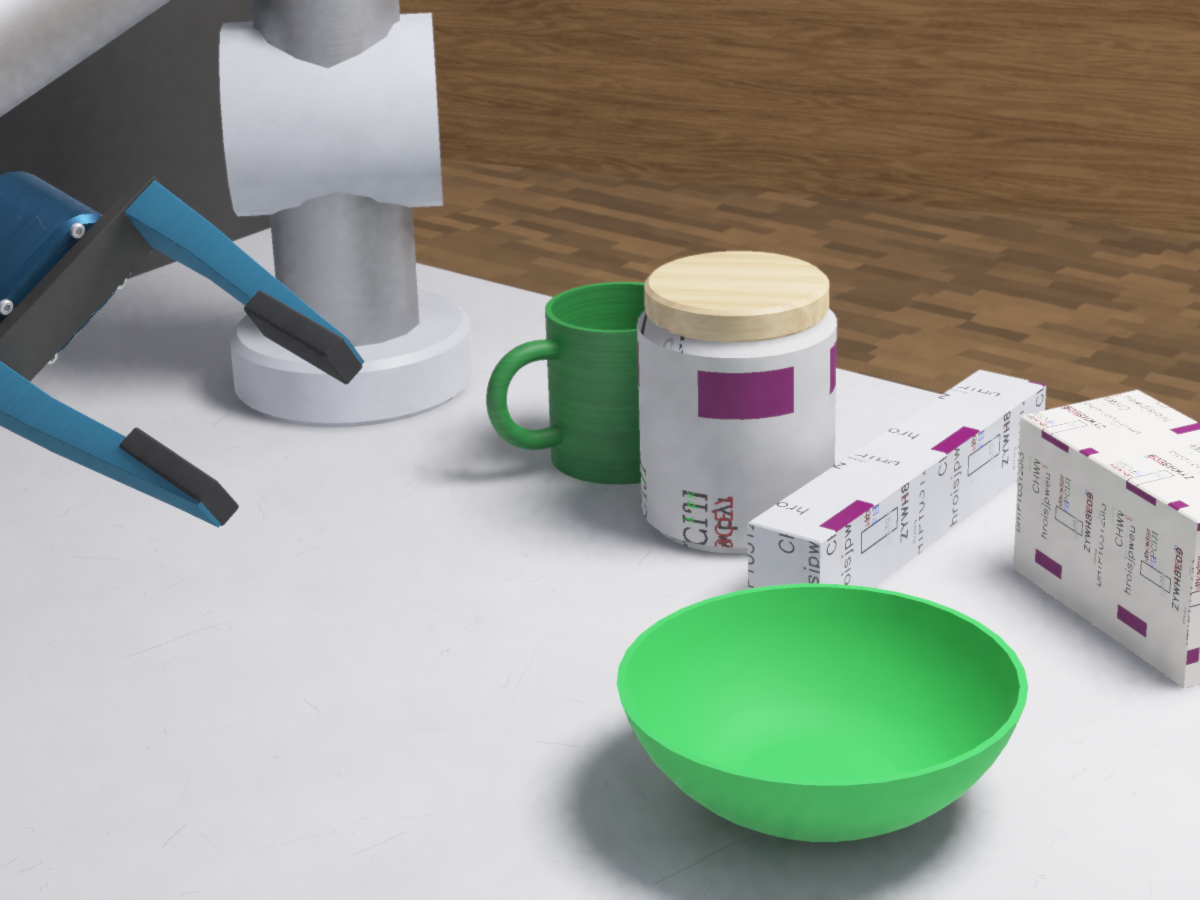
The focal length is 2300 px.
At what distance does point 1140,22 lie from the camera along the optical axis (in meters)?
3.36

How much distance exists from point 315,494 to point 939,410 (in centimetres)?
30.0

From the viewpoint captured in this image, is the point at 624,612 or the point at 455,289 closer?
the point at 624,612

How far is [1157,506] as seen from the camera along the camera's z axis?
0.91 m

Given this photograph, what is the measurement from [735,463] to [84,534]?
309 millimetres

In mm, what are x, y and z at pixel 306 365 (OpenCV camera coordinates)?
(-149, -43, 1173)

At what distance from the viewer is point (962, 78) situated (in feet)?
11.49

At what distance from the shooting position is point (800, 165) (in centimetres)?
366.5

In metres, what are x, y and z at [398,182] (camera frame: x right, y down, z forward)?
(-0.101, -0.134, 1.155)

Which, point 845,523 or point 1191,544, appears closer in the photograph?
point 1191,544

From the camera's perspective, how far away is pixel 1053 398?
2.88 metres

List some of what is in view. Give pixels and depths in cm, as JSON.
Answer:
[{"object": "box", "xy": [1116, 522], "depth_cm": 93.4}, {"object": "bowl", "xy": [822, 706], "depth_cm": 89.2}]

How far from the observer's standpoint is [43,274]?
74.4 centimetres

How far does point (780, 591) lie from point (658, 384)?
5.97 inches

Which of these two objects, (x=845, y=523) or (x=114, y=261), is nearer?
(x=114, y=261)

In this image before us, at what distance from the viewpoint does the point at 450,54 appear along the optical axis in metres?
3.84

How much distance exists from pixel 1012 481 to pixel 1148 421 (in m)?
0.13

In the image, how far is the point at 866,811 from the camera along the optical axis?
77.9 centimetres
